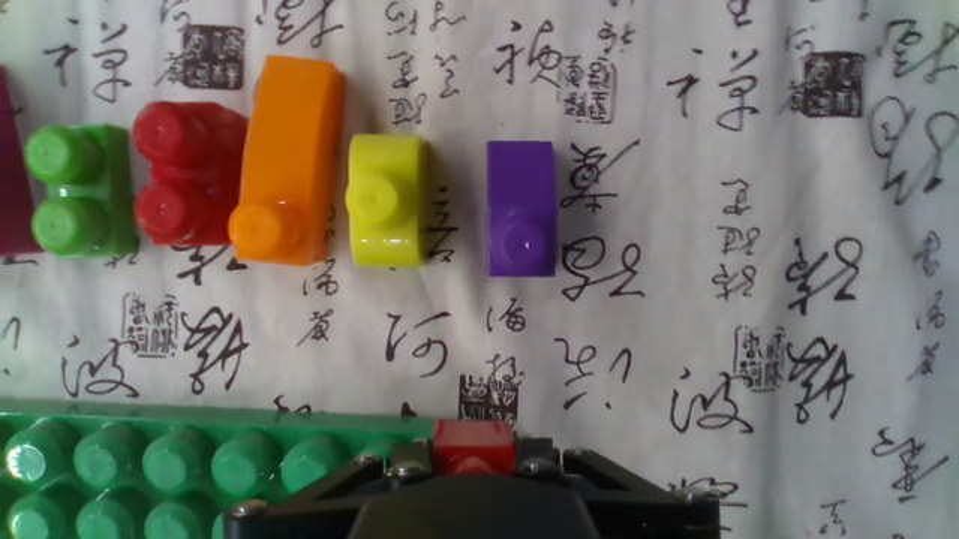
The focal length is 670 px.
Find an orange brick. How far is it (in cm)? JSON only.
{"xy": [277, 219], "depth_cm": 27.7}
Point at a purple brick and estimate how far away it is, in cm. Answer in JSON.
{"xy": [520, 184], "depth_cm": 30.1}
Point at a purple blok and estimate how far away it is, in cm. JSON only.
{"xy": [18, 244], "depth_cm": 31.7}
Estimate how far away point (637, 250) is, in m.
0.331
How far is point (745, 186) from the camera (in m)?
0.327
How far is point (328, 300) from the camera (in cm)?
33.4
